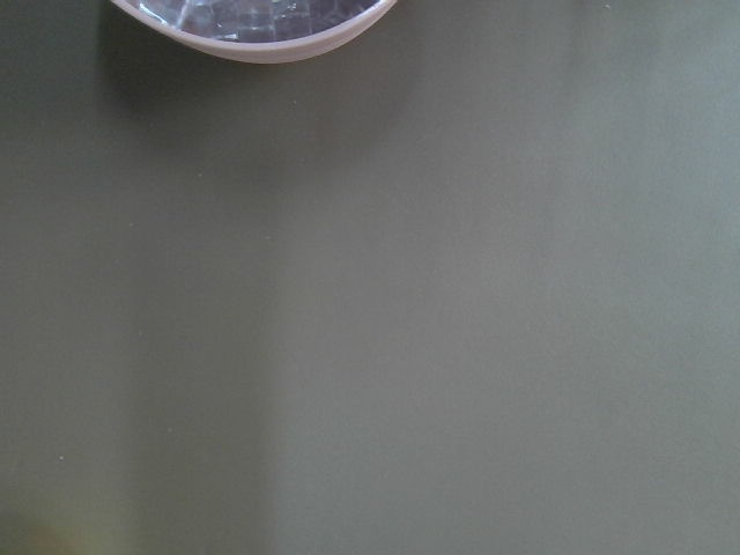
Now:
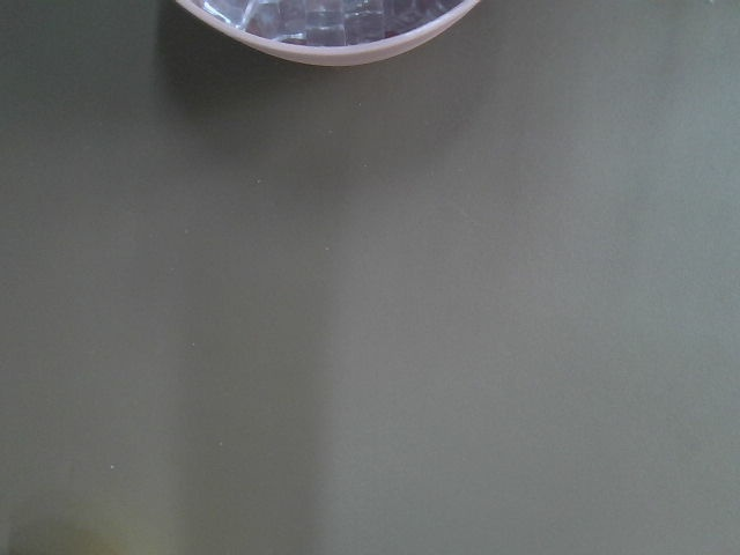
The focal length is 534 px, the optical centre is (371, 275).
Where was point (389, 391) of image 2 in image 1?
[331, 370]
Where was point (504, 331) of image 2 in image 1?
[436, 309]
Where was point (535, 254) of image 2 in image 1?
[462, 238]
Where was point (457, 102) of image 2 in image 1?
[385, 98]
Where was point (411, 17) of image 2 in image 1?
[335, 19]
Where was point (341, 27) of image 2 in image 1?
[271, 27]
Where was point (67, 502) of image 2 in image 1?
[17, 495]
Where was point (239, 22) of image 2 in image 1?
[175, 23]
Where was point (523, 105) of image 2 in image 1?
[445, 101]
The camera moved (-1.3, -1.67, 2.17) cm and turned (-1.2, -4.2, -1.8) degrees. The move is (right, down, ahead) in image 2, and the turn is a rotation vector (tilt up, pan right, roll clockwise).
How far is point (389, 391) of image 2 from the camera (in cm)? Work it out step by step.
Same point in image 1: (331, 370)
Lens distortion: small
Corrected for the turn = (331, 370) rotated by (1.2, 4.2, 1.8) degrees = (368, 358)
Shift in y = 358 - 391 = -33 px
Pixels from centre = 358 - 275 = 83 px
Depth = (focal length * move down - pixels from centre * move ahead) / shift = (534 * (-1.67) - 83 * 2.17) / (-33) = (-891.78 - 180.11) / (-33) = -1071.89 / (-33) = 32.5 cm
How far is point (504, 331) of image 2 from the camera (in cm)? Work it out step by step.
Same point in image 1: (436, 309)
Lens distortion: small
Corrected for the turn = (436, 309) rotated by (1.2, 4.2, 1.8) degrees = (475, 301)
Shift in y = 301 - 331 = -30 px
Pixels from centre = 301 - 275 = 26 px
Depth = (focal length * move down - pixels from centre * move ahead) / shift = (534 * (-1.67) - 26 * 2.17) / (-30) = (-891.78 - 56.42) / (-30) = -948.2 / (-30) = 31.6 cm
